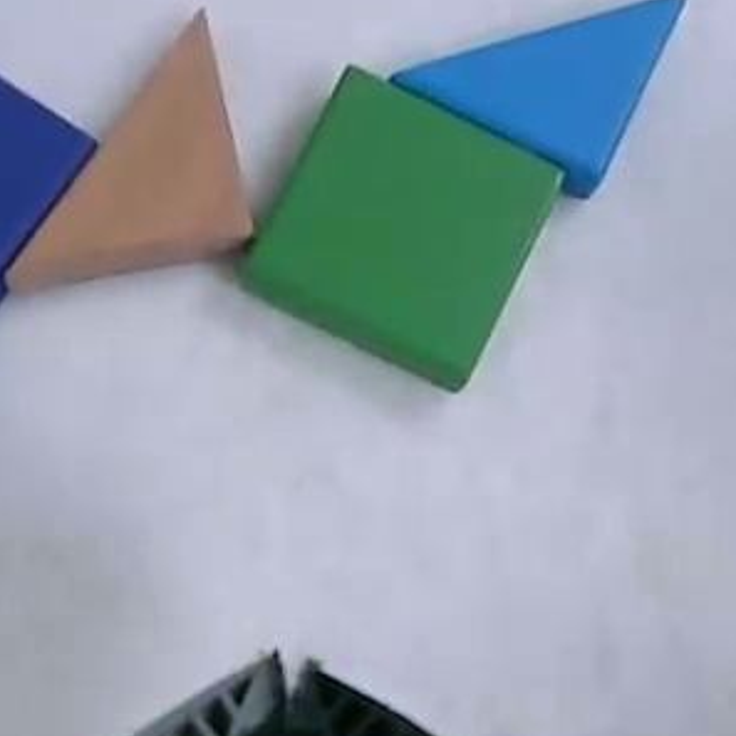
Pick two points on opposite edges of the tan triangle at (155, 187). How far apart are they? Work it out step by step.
True size ≈ 2.5 cm
Edges: (98, 146), (236, 246)
Apparent size = sqrt((236 - 98)^2 + (246 - 146)^2) = 170 px
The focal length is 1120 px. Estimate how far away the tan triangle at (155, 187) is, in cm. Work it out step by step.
Distance from the camera = focal length * true size / apparent size = 1120 * 2.5 / 170 = 16.5 cm
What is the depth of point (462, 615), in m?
0.16
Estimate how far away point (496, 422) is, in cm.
16.8
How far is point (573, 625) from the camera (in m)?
0.17
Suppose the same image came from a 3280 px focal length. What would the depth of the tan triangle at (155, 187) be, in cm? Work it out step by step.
Distance from the camera = focal length * true size / apparent size = 3280 * 2.5 / 170 = 48.2 cm
